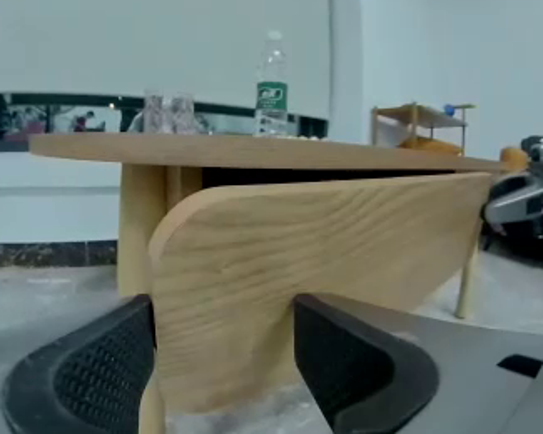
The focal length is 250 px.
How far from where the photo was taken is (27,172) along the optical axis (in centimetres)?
57.4

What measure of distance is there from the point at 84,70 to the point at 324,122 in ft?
4.230

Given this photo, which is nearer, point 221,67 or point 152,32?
point 152,32

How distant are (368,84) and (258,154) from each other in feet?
4.682

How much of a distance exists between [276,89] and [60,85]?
0.845m

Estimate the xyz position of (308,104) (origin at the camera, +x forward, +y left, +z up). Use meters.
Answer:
(1.312, -0.218, 0.610)

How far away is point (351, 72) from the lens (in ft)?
4.162

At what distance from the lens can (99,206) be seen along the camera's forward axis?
2.358ft

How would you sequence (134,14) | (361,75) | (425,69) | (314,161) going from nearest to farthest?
(314,161), (134,14), (361,75), (425,69)

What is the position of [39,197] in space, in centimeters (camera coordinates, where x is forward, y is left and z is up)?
(59.7, 73.0, 3.5)

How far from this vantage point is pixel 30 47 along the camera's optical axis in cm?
53.2

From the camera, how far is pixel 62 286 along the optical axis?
618 mm

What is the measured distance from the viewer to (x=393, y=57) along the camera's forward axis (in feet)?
4.382

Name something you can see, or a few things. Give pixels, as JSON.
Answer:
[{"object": "panel", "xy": [345, 249]}]

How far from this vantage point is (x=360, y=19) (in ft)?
3.733

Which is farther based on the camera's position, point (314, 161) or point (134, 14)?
point (134, 14)

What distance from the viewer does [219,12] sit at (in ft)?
2.949

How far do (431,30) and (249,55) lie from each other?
1.649 metres
